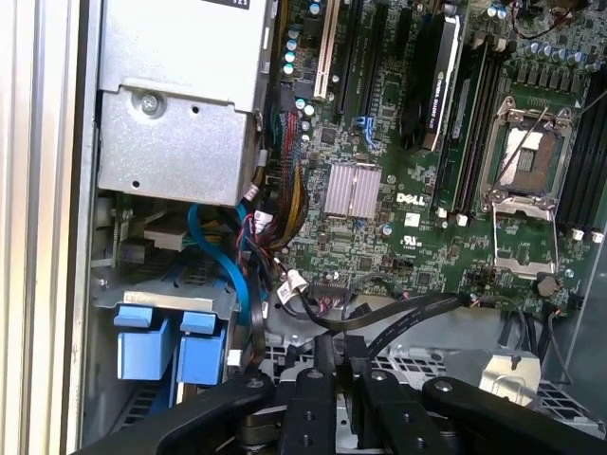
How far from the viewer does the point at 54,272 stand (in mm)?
163

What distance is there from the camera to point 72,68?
0.150 m

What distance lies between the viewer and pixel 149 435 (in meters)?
0.086

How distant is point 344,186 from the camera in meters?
0.313

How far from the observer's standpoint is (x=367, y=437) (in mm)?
106

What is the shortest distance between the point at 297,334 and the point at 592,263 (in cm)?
29.0

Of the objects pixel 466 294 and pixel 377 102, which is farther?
pixel 466 294

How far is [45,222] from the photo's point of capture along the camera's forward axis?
15.8 centimetres

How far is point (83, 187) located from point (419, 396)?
15.5 centimetres

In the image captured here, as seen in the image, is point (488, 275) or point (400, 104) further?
point (488, 275)

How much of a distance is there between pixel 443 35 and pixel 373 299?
21.8 cm

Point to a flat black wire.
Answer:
(408,318)

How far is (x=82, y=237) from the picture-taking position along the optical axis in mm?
165

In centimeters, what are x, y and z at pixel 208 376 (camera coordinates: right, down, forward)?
(-5.1, 7.7, 19.8)

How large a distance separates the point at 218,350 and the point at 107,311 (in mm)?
68

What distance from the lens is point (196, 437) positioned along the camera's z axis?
0.094 metres

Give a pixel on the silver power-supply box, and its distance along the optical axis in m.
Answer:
(179, 104), 0.163 m

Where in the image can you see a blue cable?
[224,262]

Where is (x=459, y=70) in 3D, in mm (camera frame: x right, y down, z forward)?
(124, -129, 298)

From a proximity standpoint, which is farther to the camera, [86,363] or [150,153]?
[86,363]
